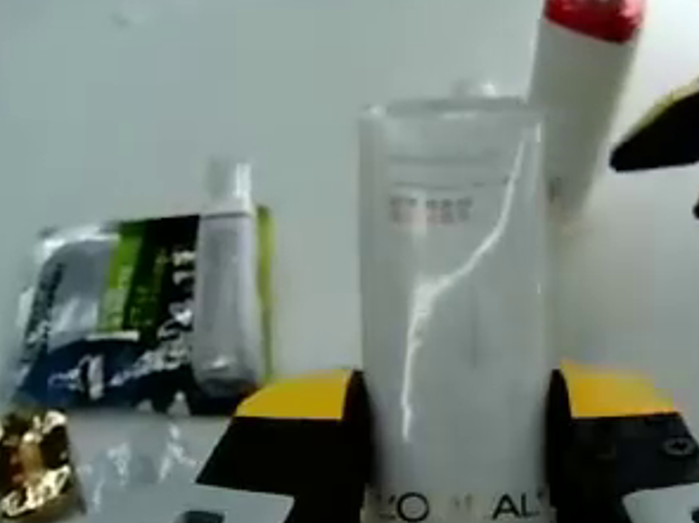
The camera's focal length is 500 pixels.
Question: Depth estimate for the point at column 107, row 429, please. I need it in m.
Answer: That's 0.212 m.

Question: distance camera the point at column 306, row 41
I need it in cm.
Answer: Close to 38.2 cm.

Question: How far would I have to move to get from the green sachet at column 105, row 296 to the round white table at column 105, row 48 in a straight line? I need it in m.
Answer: My estimate is 0.300 m.

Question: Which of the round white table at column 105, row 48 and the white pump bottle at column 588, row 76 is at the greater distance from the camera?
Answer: The round white table is the more distant one.

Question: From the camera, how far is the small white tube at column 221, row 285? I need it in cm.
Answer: The camera is 21.7 cm from the small white tube at column 221, row 285.

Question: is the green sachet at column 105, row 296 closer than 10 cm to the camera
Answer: no

